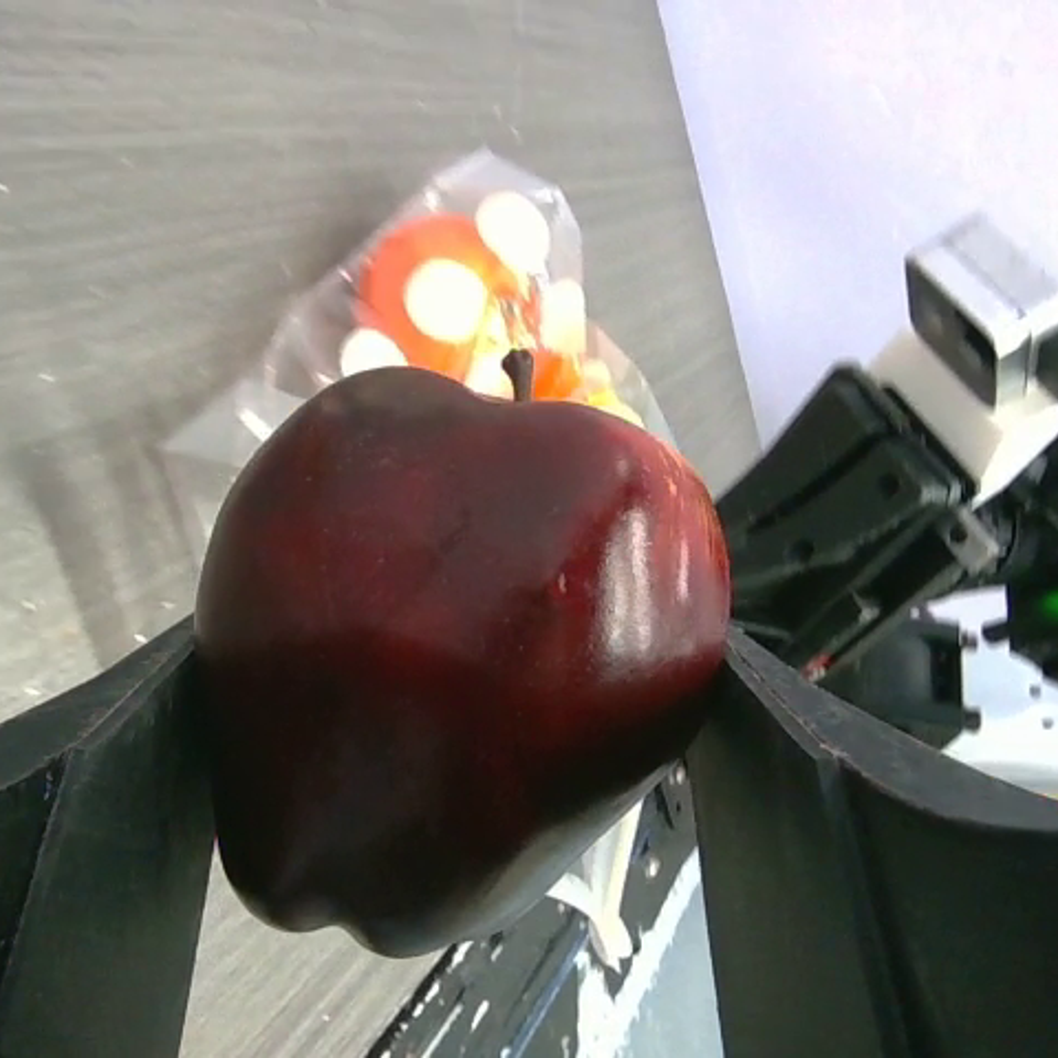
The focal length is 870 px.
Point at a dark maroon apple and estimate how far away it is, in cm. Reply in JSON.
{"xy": [466, 664], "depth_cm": 9.8}
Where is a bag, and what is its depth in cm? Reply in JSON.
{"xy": [446, 289], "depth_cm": 30.2}
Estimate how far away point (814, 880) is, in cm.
8.5
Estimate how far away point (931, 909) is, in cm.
6.4
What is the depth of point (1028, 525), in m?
0.309
